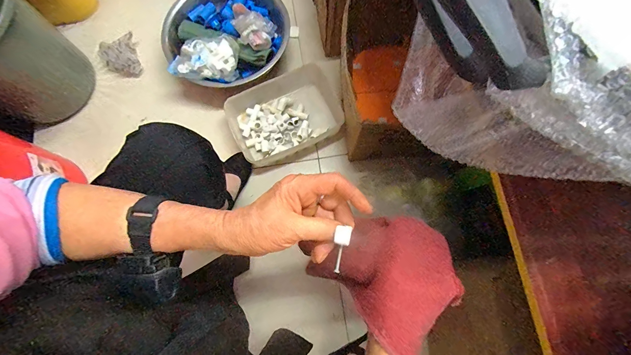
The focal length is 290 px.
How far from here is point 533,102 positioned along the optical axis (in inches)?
6.63

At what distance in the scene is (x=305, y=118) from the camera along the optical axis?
0.817m

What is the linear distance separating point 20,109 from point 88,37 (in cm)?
42.0

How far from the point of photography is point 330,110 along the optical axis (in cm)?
92.9

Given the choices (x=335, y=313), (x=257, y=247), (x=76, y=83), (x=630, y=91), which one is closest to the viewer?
(x=630, y=91)

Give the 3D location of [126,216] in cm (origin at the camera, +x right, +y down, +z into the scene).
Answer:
(-18.3, 3.8, 27.5)

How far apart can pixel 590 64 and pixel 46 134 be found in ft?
3.777

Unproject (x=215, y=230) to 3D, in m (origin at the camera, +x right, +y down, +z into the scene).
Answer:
(-0.093, 0.049, 0.266)

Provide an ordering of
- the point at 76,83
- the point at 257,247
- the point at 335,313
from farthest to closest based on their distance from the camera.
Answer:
the point at 76,83, the point at 335,313, the point at 257,247

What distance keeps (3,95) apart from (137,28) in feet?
2.297

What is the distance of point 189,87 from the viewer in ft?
2.785

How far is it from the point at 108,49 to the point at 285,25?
0.540 metres

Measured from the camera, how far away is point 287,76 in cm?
80.0

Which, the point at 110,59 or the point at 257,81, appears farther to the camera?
the point at 110,59

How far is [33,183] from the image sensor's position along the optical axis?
274mm

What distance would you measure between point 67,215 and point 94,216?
0.023 metres

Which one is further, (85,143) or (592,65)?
(85,143)

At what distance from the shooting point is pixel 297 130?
2.679ft

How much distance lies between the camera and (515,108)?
0.174 meters

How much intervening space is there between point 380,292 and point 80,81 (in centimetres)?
103.4

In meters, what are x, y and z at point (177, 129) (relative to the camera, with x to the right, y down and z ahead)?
(-0.179, -0.062, 0.370)

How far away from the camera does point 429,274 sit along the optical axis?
0.248 meters

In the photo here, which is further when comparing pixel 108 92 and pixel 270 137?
pixel 108 92
